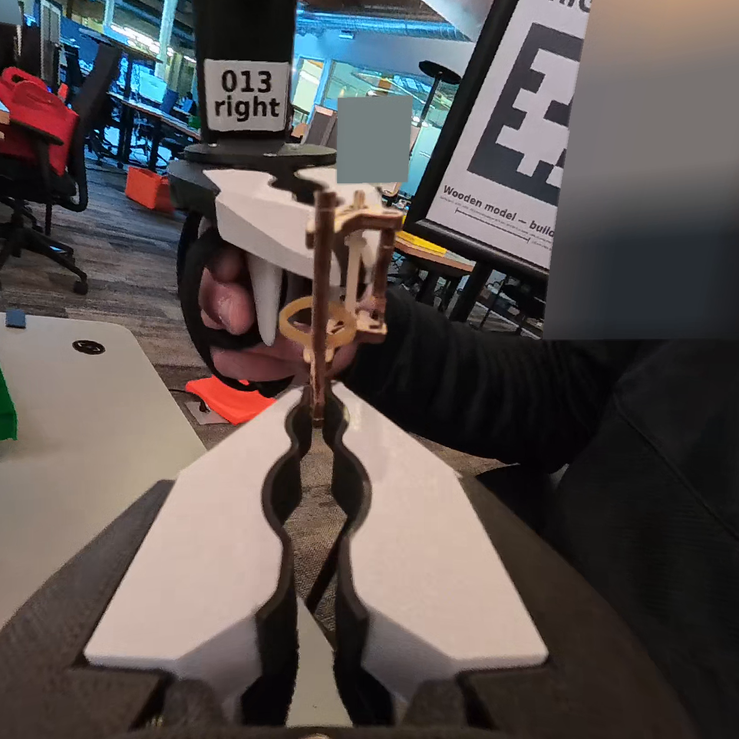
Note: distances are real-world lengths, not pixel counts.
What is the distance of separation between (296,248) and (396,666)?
11.5 centimetres

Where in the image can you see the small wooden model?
[332,294]

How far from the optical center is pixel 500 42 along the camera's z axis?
0.614 meters

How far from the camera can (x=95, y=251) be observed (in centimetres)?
294.4

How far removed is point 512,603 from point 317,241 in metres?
0.085

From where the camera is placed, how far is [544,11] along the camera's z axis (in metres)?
0.599

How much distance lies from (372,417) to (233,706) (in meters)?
0.067

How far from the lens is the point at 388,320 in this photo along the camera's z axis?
0.342m

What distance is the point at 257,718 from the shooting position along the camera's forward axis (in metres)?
0.238

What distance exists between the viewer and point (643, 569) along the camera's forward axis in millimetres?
263

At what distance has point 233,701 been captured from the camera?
0.219ft

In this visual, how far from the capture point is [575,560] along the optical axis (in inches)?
11.54

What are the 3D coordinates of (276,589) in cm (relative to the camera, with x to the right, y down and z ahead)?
(-1.4, 3.4, 6.7)

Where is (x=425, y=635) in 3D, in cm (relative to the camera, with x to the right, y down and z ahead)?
(0.8, 3.7, 6.2)
